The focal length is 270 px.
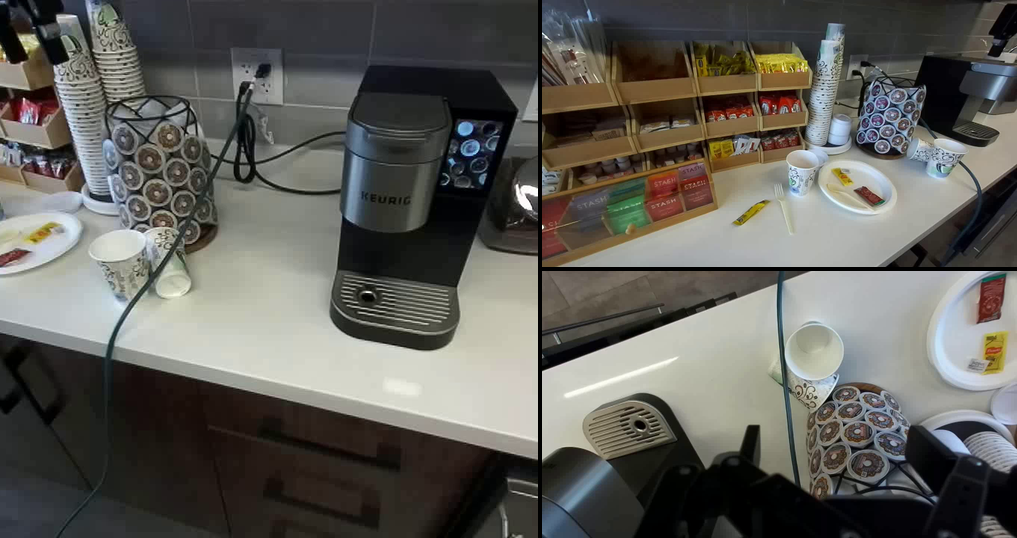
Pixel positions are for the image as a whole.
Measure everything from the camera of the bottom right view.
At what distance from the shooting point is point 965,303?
0.465 m

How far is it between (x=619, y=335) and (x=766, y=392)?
999mm

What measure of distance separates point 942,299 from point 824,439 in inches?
12.34

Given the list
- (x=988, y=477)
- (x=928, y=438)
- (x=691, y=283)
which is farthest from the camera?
(x=691, y=283)

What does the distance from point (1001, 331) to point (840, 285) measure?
295 millimetres

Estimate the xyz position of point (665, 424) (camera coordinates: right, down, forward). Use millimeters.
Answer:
(-247, 41, 581)

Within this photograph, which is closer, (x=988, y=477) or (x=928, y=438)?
(x=988, y=477)

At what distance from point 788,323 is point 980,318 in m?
0.332

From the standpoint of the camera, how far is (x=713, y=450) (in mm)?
651

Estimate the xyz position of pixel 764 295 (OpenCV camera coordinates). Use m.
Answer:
(-0.030, -0.194, 0.481)

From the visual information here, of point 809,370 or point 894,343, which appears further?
point 894,343

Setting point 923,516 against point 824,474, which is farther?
point 824,474

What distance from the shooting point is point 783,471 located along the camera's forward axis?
2.166 ft

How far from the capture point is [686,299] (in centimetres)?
149.8

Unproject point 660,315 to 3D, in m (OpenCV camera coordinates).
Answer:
(-0.624, -0.469, 1.407)

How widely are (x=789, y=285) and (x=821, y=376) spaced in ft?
0.570

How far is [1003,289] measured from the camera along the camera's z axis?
1.474 feet

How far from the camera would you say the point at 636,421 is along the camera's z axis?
0.585m

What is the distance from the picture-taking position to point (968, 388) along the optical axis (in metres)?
0.512

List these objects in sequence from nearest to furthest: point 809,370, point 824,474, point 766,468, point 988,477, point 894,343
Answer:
point 988,477 → point 824,474 → point 809,370 → point 894,343 → point 766,468

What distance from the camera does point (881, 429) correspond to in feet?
1.306

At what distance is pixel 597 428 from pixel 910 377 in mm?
669

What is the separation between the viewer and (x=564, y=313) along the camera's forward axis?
1.590 metres
